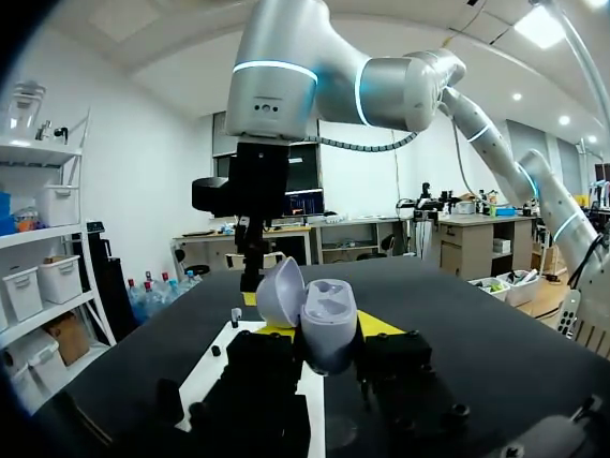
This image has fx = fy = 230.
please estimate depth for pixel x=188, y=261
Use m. The camera is 2.550 metres from pixel x=188, y=261.
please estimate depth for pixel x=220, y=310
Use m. The camera is 0.405 metres from pixel x=220, y=310.
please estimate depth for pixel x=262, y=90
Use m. The camera is 0.186 metres from pixel x=262, y=90.
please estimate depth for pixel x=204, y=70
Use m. The camera is 1.784 metres from pixel x=204, y=70.
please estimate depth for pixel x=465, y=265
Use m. The camera is 1.476 metres from pixel x=465, y=265.
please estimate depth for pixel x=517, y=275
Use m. The camera is 1.224 metres from pixel x=517, y=275.
